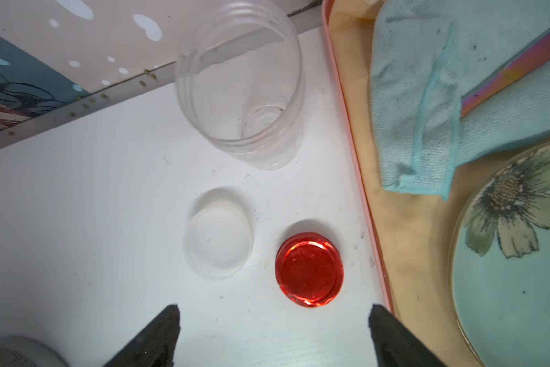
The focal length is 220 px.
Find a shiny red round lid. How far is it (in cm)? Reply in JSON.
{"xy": [309, 264], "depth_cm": 20.0}
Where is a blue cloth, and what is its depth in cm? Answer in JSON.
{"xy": [443, 43], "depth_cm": 16.1}
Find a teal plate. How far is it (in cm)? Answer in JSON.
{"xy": [516, 252], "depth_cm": 17.8}
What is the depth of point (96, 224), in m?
0.24
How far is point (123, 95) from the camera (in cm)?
25.9
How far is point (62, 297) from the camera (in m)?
0.24
